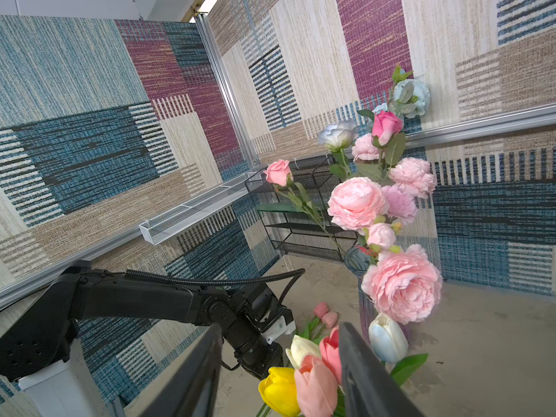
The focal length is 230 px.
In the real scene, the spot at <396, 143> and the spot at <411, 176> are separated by 61 millimetres, point to point.
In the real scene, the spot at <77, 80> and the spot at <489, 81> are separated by 967 millimetres, point to point.
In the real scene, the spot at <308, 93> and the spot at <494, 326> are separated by 708 millimetres, point to point.
